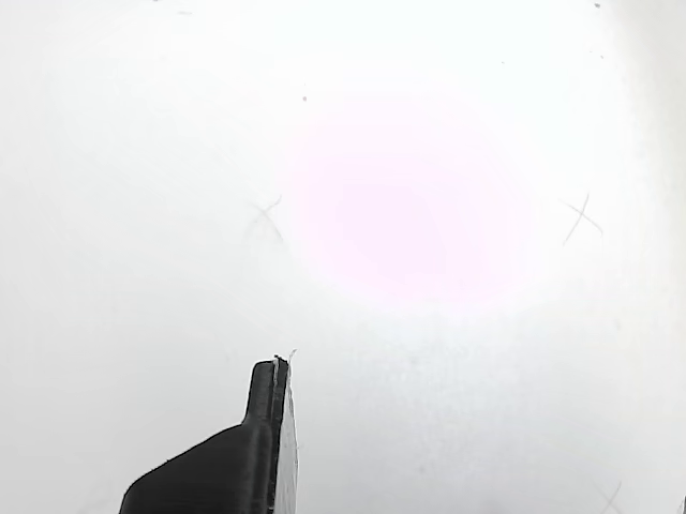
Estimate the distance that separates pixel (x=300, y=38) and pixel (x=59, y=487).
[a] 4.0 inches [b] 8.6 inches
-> [b] 8.6 inches
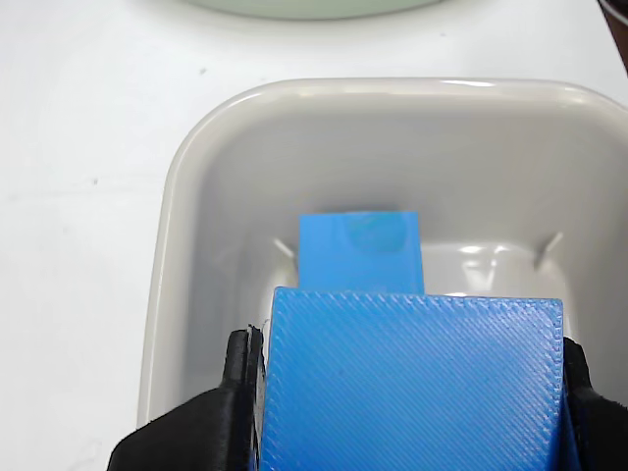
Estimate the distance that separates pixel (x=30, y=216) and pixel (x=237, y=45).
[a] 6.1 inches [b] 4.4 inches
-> [a] 6.1 inches
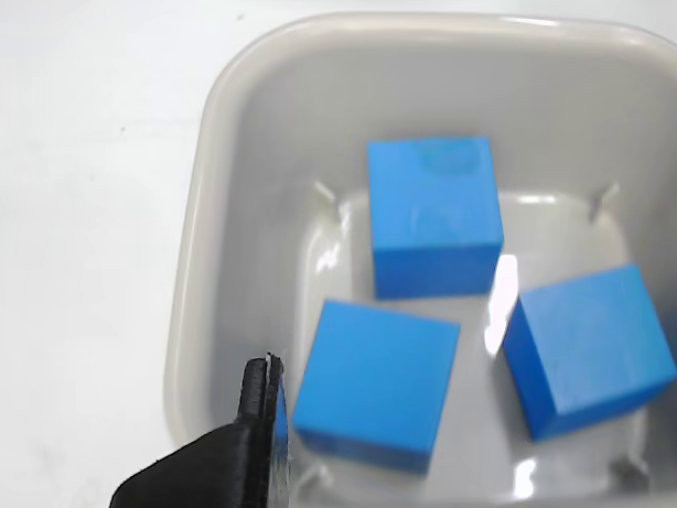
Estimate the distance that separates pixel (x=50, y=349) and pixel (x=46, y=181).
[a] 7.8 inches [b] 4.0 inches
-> [b] 4.0 inches
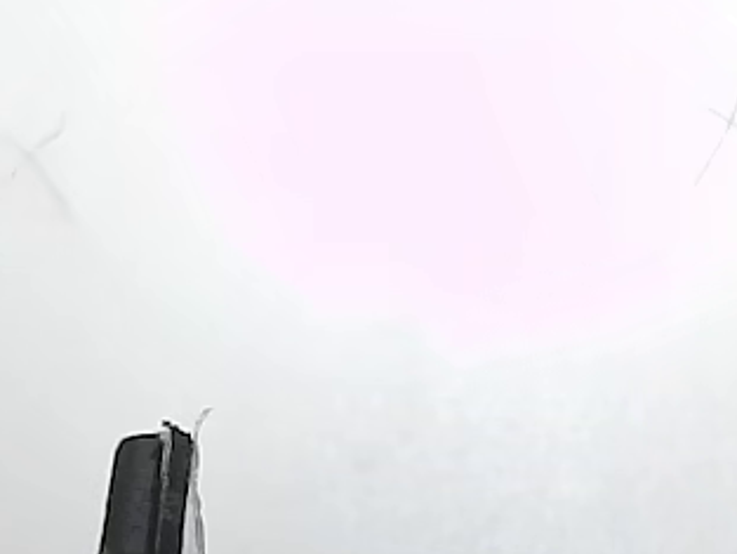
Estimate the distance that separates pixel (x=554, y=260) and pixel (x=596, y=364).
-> 0.8 inches
